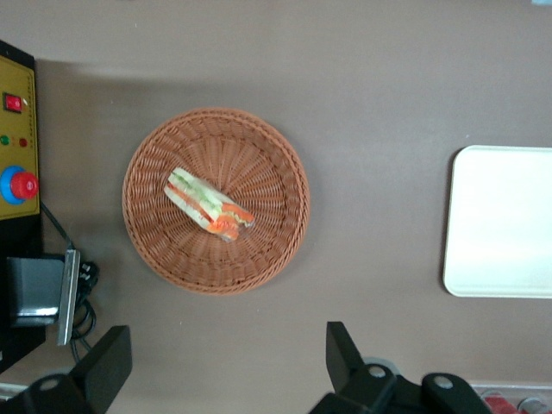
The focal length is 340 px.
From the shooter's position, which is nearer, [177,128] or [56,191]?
[177,128]

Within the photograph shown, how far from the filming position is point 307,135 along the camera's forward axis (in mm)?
565

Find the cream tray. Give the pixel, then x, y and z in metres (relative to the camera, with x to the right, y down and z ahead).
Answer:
(500, 223), at (0.390, 0.022, 0.583)

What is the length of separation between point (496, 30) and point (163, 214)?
632 mm

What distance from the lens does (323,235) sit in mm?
584

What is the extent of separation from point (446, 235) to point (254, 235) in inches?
13.25

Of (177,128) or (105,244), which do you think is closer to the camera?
(177,128)

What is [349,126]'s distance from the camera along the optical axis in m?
0.564

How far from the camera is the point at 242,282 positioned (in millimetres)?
538

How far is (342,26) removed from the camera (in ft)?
1.789

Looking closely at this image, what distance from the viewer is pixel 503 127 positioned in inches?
22.33

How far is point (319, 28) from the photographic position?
545 mm

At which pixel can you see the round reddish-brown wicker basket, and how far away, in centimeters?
(276, 245), 55.6 centimeters

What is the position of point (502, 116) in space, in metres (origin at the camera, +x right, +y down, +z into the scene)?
(0.381, -0.161, 0.565)

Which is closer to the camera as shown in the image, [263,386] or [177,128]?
[177,128]

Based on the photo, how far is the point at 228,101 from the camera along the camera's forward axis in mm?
556

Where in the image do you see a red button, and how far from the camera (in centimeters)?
(16, 186), 48.5 centimeters

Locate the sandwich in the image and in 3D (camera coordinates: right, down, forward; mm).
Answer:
(208, 205), at (-96, -8, 461)

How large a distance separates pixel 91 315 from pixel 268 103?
0.476 metres

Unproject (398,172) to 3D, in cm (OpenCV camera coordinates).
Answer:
(20.6, -6.6, 57.4)

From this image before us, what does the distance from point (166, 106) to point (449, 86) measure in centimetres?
47.6
